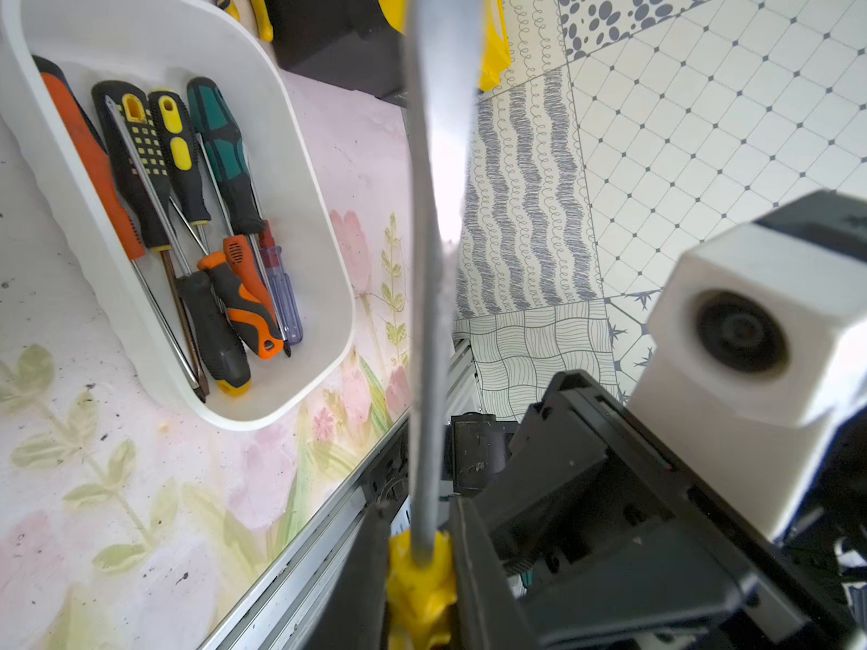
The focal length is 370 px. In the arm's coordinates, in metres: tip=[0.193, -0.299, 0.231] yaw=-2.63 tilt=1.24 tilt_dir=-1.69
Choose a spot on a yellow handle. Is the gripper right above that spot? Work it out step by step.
Yellow handle: at (419, 580)
Spot straight below the gripper: (68, 501)
Offset right in the image: about -0.023 m (measured parallel to the ground, though from here the point appears right of the landing spot)
Offset up in the image: about -0.007 m
Image right, in the arm's axes = (cos(yaw), sin(yaw)) = (cos(-2.63), sin(-2.63)) = (-0.872, -0.490)
Image up, in the arm's axes = (-sin(yaw), cos(yaw)) = (0.490, -0.872)
Move = offset right * image right + offset up * image up = -0.023 * (-0.872, -0.490) + (-0.007) * (0.490, -0.872) = (0.017, 0.017) m
Target = tip + move = (0.193, -0.299) + (0.017, 0.017) = (0.210, -0.282) m
Length of the move = sqrt(0.017^2 + 0.017^2) = 0.024 m
Lined up (within 0.02 m)? 0.024 >= 0.02, so no
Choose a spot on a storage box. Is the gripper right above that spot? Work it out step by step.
Storage box: at (309, 186)
Spot straight below the gripper: (68, 501)
Offset right in the image: about 0.069 m
Offset up in the image: about 0.219 m
Image right, in the arm's axes = (cos(yaw), sin(yaw)) = (cos(-2.63), sin(-2.63)) = (-0.872, -0.490)
Image up, in the arm's axes = (-sin(yaw), cos(yaw)) = (0.490, -0.872)
Move = offset right * image right + offset up * image up = 0.069 * (-0.872, -0.490) + 0.219 * (0.490, -0.872) = (0.047, -0.225) m
Target = tip + move = (0.193, -0.299) + (0.047, -0.225) = (0.240, -0.524) m
Length of the move = sqrt(0.047^2 + (-0.225)^2) = 0.230 m
Lined up (within 0.02 m)? 0.230 >= 0.02, so no
